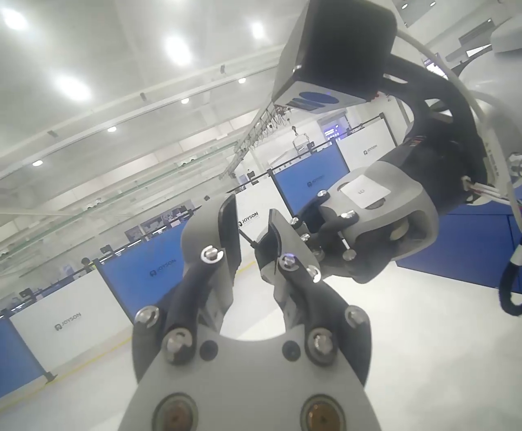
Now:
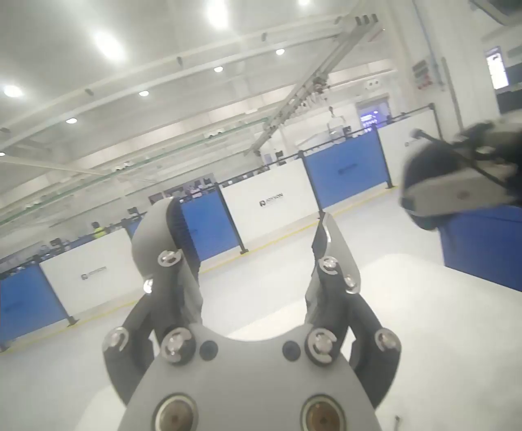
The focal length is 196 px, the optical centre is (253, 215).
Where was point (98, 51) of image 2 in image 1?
[60, 93]
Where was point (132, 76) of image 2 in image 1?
[98, 114]
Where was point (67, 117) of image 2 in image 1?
[33, 160]
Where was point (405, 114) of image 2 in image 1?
[361, 125]
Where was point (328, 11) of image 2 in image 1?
[279, 41]
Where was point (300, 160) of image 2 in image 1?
[270, 177]
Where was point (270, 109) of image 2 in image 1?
[238, 133]
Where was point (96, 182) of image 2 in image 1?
[67, 223]
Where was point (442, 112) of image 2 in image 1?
[392, 119]
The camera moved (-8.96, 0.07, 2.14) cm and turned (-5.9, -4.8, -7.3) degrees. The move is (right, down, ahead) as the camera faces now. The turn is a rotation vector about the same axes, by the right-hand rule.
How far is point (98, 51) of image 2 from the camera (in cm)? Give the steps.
Same point in image 1: (60, 93)
Lens distortion: too large to triangulate
Depth ~ 295.0 cm
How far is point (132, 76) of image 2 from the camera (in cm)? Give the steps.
Same point in image 1: (98, 114)
Lens distortion: too large to triangulate
Depth ~ 346.3 cm
